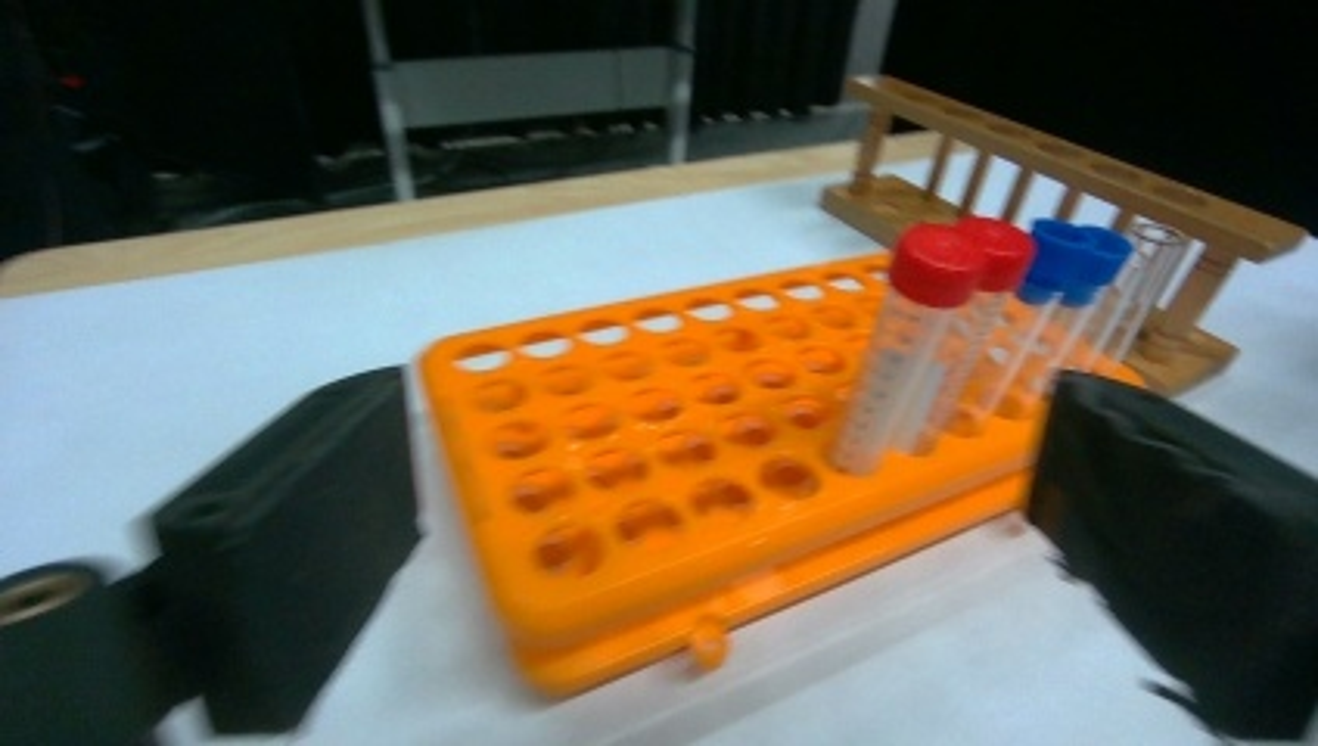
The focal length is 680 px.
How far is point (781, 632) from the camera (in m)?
0.208
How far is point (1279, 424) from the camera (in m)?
0.308
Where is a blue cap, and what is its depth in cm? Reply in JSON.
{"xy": [1111, 247], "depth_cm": 18.6}
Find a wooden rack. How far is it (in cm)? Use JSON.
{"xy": [881, 203], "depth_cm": 44.1}
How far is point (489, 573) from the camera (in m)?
0.165
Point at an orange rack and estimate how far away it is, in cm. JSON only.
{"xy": [638, 414], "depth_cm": 21.7}
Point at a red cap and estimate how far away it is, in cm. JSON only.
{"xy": [937, 271], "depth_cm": 14.3}
